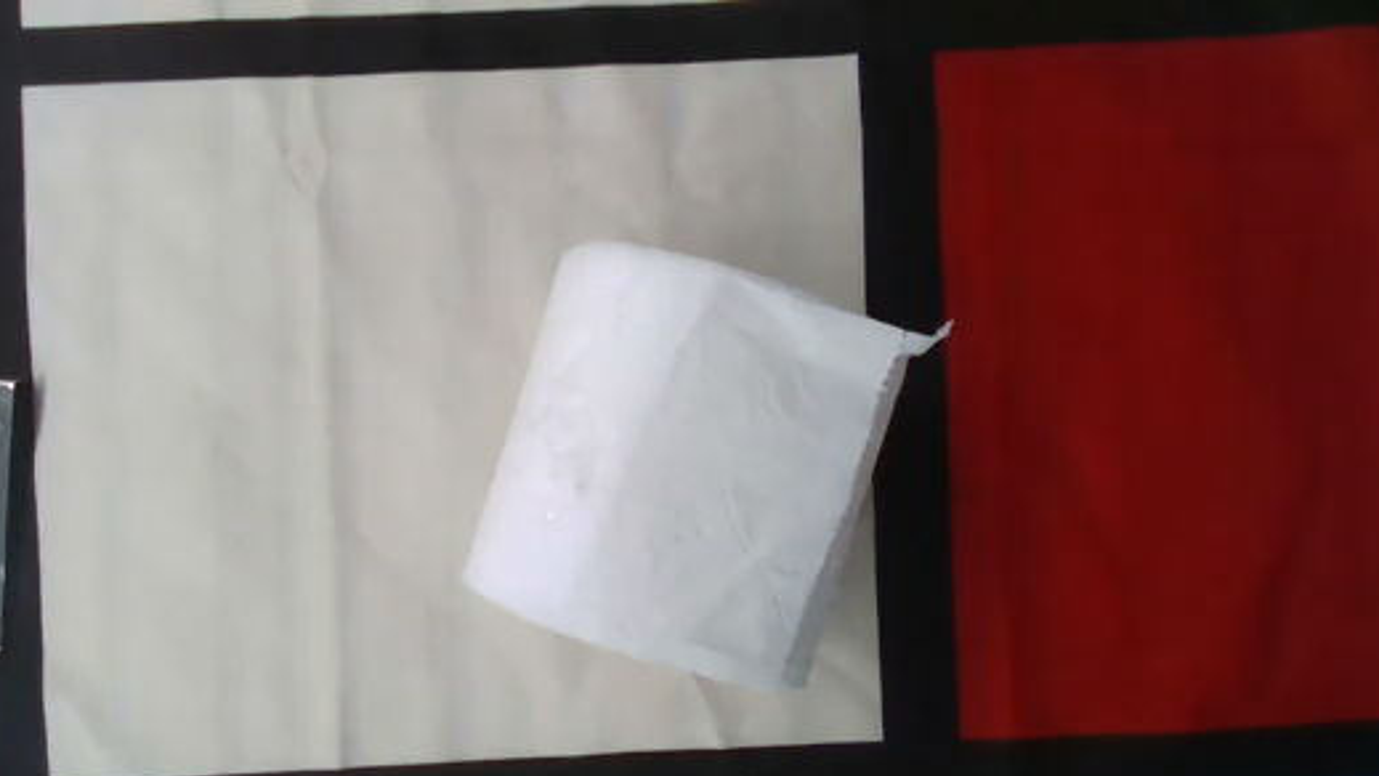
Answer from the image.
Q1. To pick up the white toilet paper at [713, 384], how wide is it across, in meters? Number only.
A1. 0.100

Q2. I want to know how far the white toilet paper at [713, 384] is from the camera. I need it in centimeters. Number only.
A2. 32.0

